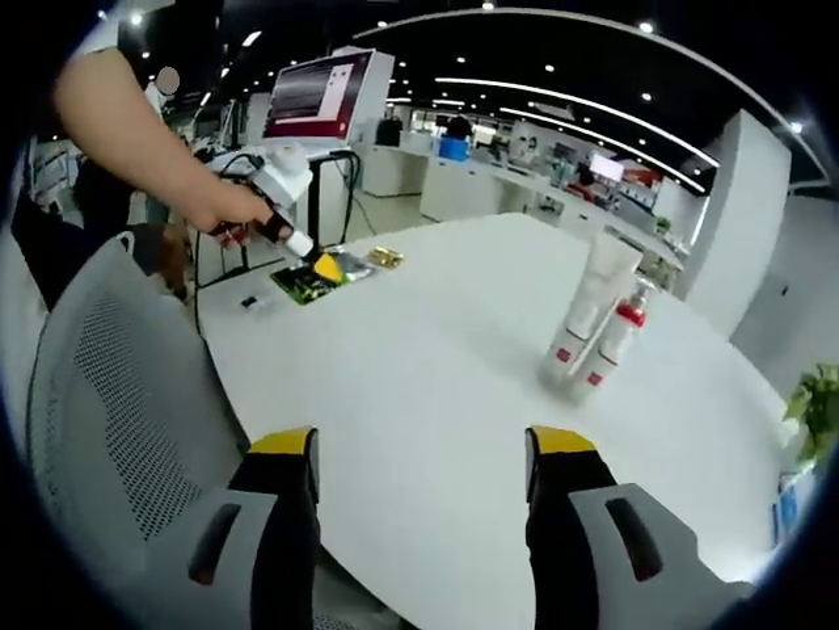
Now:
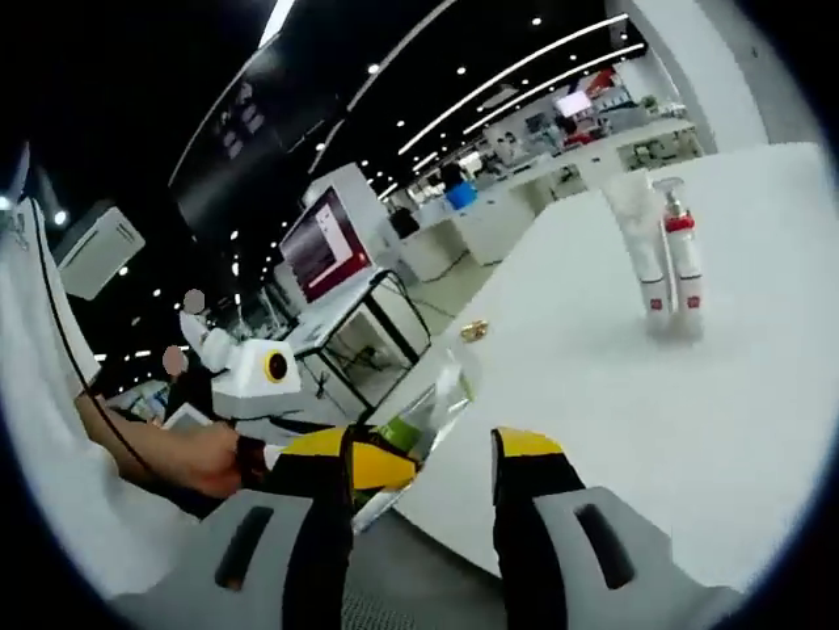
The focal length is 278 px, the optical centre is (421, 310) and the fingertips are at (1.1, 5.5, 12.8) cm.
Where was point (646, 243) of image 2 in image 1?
[596, 303]
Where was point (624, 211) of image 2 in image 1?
[597, 267]
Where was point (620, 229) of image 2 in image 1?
[582, 276]
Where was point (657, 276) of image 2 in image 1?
[583, 334]
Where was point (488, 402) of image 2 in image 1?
[351, 316]
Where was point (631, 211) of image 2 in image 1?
[603, 272]
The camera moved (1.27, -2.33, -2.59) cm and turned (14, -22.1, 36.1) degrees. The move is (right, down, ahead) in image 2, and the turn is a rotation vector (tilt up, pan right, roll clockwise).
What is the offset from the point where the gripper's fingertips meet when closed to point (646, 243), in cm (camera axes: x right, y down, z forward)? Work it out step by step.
Same point in image 1: (596, 303)
Lens distortion: too large to triangulate
Depth by eye: about 20.5 cm
Right of the camera: about 22.6 cm
Down from the camera: about -6.7 cm
From the fingertips = (right, down, depth) - fingertips = (22.6, -6.7, 20.5) - (1.1, 5.5, 12.8) = (21.5, -12.2, 7.7) cm
Between the fingers? no
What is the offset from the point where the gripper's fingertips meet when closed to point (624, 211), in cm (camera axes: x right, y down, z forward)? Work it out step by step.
Same point in image 1: (597, 267)
Lens distortion: too large to triangulate
Depth by eye: about 21.8 cm
Right of the camera: about 21.0 cm
Down from the camera: about -10.2 cm
From the fingertips = (right, down, depth) - fingertips = (21.0, -10.2, 21.8) - (1.1, 5.5, 12.8) = (19.9, -15.7, 9.0) cm
Between the fingers? no
